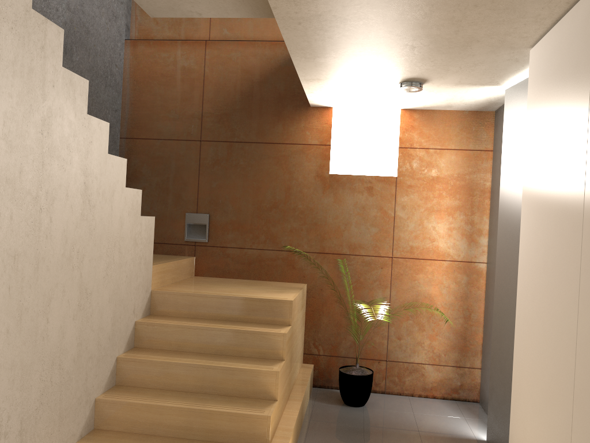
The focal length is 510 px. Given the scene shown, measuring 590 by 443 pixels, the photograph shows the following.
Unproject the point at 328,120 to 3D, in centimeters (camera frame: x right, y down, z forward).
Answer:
(30, -91, 460)

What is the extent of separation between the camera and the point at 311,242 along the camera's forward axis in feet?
15.1

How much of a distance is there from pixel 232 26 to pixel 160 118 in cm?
110

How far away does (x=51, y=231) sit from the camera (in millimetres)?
2491

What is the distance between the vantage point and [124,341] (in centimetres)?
335

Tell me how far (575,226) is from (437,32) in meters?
1.24

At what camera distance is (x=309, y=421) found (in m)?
3.82

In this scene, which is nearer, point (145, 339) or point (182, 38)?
point (145, 339)

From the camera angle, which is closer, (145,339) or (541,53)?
(541,53)

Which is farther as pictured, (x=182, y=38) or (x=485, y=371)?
(x=182, y=38)

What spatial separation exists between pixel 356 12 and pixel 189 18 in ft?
9.34

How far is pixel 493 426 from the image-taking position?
354 cm

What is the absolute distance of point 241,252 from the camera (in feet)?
15.4

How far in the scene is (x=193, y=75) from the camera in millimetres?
4752

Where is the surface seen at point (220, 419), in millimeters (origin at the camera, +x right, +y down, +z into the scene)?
(-422, 1129, 2915)

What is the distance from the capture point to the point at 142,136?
4810mm

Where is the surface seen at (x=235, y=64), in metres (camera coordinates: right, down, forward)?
(-0.55, -1.44, 4.70)

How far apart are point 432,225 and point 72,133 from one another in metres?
3.03

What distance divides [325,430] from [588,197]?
2483 millimetres

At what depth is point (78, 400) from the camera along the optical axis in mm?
2818

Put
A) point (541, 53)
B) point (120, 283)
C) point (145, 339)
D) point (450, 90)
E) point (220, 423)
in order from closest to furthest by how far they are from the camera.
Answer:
point (541, 53)
point (220, 423)
point (120, 283)
point (145, 339)
point (450, 90)

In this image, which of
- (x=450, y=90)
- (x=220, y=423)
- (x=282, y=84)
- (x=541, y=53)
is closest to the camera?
(x=541, y=53)

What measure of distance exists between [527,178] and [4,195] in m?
2.57
